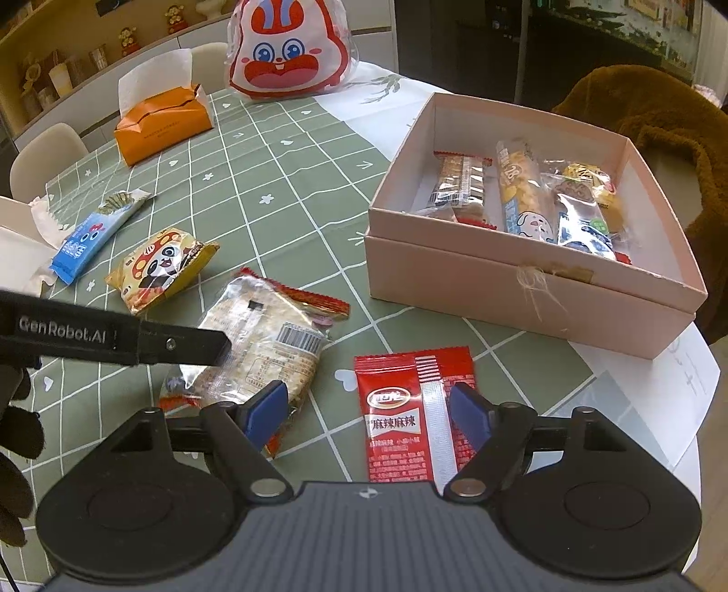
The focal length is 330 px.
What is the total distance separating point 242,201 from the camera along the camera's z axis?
11.73 inches

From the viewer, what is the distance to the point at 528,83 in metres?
1.72

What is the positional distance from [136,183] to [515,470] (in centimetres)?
51.4

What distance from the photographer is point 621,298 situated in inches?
5.61

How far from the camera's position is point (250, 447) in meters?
0.07

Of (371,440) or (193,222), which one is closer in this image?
(371,440)

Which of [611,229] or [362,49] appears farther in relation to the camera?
[362,49]

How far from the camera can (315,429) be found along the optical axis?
168mm

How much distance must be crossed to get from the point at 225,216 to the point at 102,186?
0.33 metres

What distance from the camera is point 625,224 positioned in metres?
0.22

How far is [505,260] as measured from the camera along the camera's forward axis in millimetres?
156

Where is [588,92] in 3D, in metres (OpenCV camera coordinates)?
(0.422, -0.410, 0.451)

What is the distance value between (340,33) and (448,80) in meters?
2.09

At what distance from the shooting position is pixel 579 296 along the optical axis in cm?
15.3

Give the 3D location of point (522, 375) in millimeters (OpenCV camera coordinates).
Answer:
(86, 39, 174)

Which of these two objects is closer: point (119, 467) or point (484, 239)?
point (119, 467)

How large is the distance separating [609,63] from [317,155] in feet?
6.22

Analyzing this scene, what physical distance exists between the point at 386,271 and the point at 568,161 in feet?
0.71

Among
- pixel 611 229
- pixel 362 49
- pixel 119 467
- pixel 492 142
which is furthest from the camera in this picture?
pixel 362 49

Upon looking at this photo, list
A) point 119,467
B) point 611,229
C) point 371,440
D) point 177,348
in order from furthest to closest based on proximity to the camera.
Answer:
1. point 611,229
2. point 371,440
3. point 177,348
4. point 119,467

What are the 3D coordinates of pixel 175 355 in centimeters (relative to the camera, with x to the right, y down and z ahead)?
(-8.6, 2.2, 13.3)

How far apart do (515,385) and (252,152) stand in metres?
0.37

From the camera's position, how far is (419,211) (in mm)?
244
